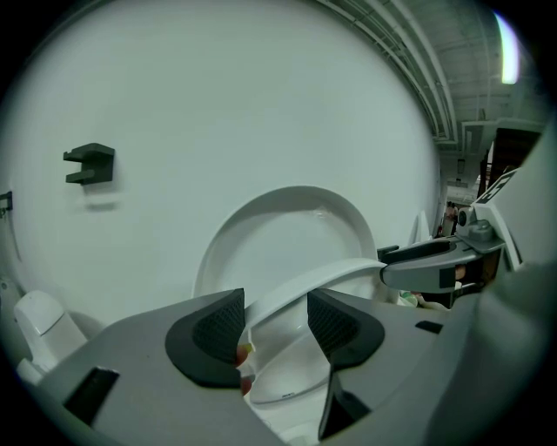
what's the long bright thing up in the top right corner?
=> It looks like a ceiling light.
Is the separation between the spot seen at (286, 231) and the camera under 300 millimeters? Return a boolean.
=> true
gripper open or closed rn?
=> Open, jaws are apart.
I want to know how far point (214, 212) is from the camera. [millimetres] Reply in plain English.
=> Somewhere near 291 millimeters.
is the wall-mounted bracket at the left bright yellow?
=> No, it's dark grey or black.
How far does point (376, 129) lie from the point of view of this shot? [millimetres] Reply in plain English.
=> Estimated at 477 millimeters.
